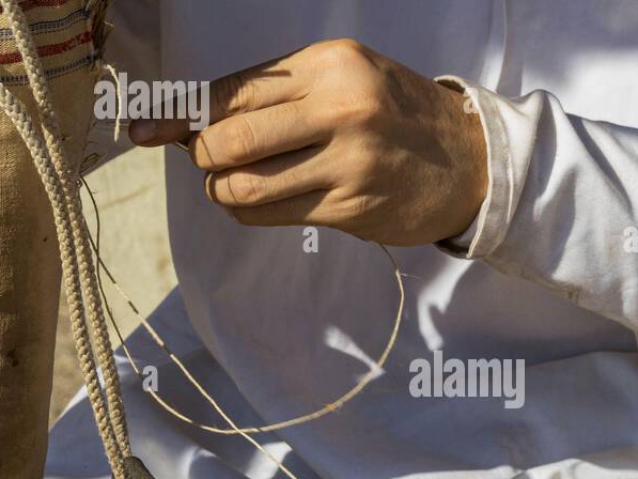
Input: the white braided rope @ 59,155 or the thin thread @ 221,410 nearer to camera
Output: white braided rope
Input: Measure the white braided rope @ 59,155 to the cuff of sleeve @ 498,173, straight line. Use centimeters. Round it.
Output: 21
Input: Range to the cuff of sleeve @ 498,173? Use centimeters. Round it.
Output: 108
